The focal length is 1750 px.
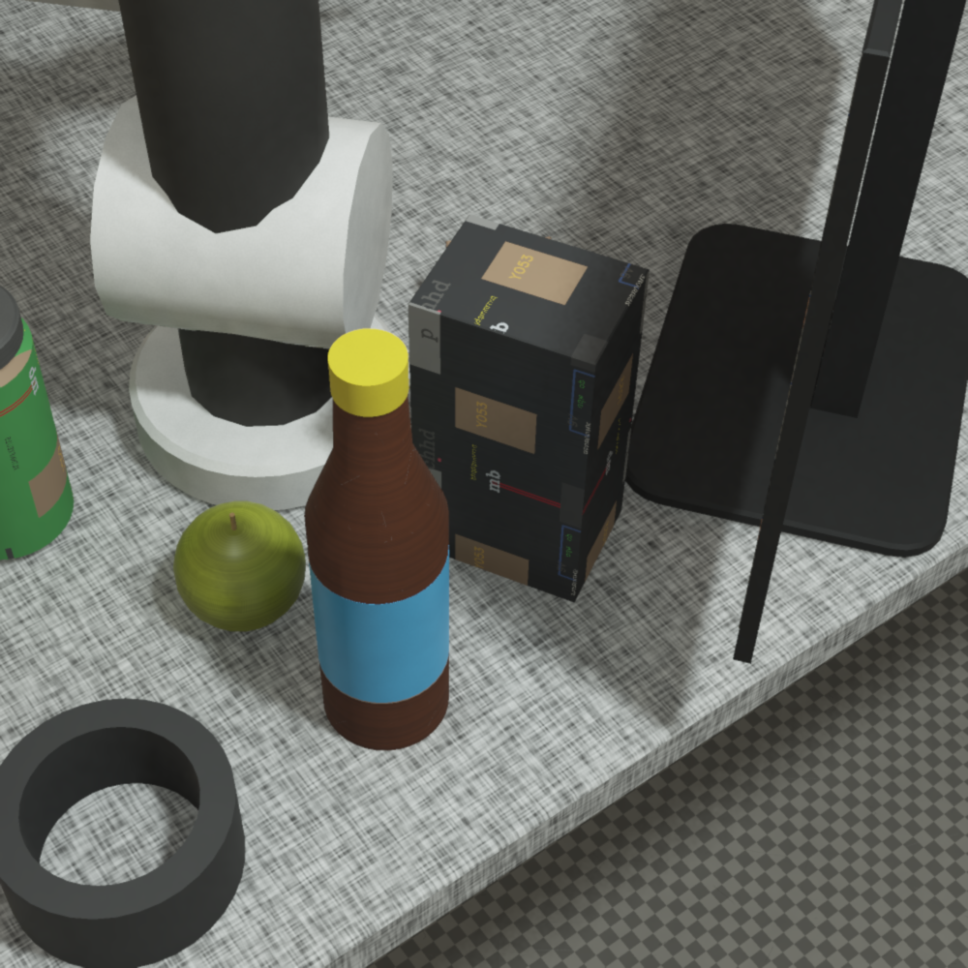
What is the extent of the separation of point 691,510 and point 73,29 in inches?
22.22

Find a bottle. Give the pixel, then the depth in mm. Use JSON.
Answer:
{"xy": [378, 556], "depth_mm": 704}

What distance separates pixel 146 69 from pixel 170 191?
6.7 cm

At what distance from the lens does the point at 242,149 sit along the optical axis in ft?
2.48

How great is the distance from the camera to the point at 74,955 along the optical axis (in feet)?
2.41

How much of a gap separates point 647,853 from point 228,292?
0.94 m

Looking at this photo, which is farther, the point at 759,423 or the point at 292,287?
the point at 759,423

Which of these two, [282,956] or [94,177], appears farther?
[94,177]

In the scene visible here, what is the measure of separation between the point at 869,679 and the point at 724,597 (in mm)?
899

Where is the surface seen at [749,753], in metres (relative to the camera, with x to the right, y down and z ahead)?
(0.253, 0.257, 1.665)

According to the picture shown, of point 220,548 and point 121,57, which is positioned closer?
point 220,548

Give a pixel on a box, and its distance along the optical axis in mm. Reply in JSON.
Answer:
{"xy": [527, 398], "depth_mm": 772}

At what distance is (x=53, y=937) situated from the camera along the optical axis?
72.7 cm

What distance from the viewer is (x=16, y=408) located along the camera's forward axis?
0.81m

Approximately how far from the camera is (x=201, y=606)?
2.700 ft

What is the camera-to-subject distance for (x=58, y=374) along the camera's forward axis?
3.167 feet

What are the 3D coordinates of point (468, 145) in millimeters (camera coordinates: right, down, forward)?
(-9, -213, 1097)

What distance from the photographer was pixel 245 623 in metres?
0.83

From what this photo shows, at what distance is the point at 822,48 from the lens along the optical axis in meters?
1.17
